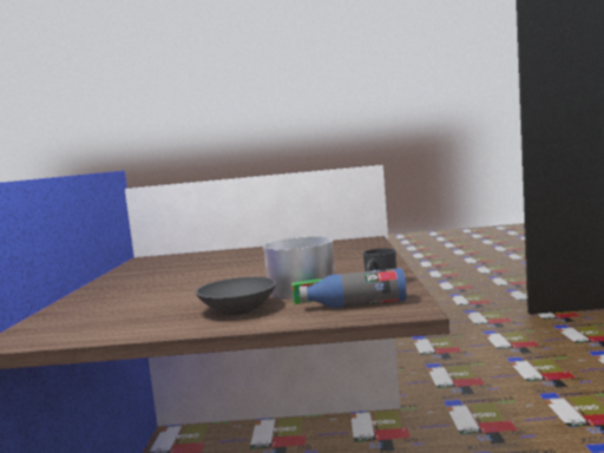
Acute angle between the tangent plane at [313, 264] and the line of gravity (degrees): 0°
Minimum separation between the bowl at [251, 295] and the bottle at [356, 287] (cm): 5 cm
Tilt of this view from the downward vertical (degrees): 82°
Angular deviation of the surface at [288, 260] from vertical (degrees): 0°
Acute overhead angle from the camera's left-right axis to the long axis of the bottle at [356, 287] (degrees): 2°
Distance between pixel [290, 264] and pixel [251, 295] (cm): 13 cm
